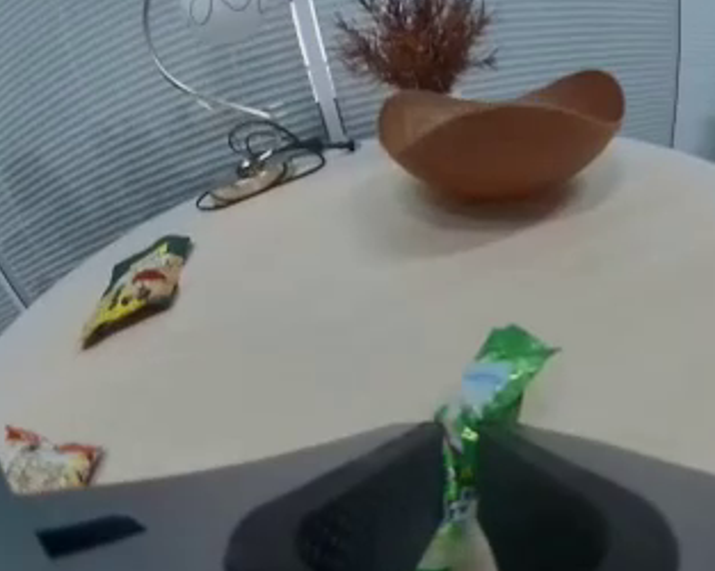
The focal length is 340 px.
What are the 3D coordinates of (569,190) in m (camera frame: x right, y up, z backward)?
(0.186, 0.084, -0.258)

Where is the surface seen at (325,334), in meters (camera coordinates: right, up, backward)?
(-0.020, -0.030, -0.221)

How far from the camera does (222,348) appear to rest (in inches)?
9.66

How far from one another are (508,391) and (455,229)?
7.28 inches

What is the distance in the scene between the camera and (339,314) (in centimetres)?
23.2

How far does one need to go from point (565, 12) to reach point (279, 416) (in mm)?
1003

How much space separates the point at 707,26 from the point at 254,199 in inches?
57.52

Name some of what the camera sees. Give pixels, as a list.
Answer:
- small green packet [496,375]

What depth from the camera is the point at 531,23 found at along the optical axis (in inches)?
24.21

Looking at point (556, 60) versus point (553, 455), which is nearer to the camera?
point (553, 455)

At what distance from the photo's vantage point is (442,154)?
218 millimetres

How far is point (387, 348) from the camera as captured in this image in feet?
0.632

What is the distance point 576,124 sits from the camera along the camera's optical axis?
0.169 meters

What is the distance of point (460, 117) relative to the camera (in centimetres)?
18.2

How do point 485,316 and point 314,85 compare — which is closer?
point 485,316

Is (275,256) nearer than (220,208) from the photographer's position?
Yes

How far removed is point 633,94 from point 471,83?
0.554 m

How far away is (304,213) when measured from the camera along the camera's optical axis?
402 mm
